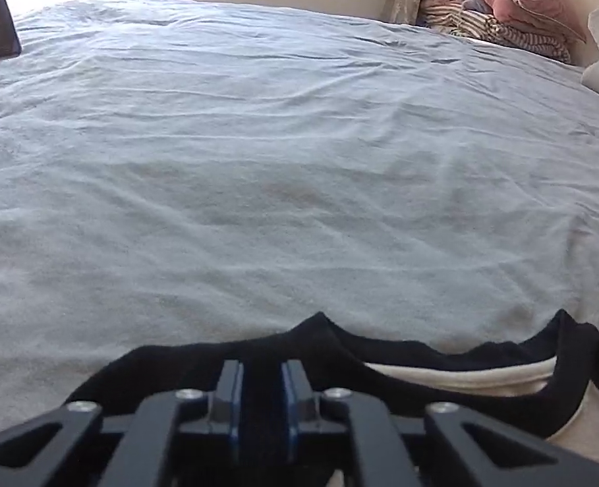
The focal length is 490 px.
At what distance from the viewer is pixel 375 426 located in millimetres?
87

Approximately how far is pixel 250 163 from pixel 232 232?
8.6cm

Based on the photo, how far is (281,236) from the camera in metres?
0.277

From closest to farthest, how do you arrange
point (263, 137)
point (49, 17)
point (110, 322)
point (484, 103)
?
point (110, 322) → point (263, 137) → point (484, 103) → point (49, 17)

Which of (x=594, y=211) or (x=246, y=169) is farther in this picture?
(x=594, y=211)

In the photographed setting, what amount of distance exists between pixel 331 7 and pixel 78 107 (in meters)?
2.012

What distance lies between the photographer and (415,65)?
781 millimetres

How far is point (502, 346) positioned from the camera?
22.2 centimetres

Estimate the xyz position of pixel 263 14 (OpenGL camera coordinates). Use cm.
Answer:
(-7.1, 50.8, -100.8)

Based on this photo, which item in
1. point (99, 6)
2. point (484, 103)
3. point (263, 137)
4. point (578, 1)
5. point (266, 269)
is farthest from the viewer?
point (578, 1)

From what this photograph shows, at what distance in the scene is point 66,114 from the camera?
382 millimetres

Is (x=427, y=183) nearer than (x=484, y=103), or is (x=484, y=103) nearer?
(x=427, y=183)

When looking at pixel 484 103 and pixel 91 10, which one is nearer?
pixel 484 103

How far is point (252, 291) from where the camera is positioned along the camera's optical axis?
0.230m

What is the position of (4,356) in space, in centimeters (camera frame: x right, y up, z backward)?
(-11.4, -4.4, -16.4)

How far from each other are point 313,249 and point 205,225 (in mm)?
62

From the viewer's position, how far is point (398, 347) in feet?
0.693

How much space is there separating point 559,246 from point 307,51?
0.514 m

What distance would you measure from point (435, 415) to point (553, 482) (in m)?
0.030

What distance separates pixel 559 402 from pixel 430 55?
2.814 feet

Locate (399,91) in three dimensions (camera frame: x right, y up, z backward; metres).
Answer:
(0.126, 0.188, -0.588)

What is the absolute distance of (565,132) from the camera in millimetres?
629

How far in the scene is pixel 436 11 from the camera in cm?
196.7
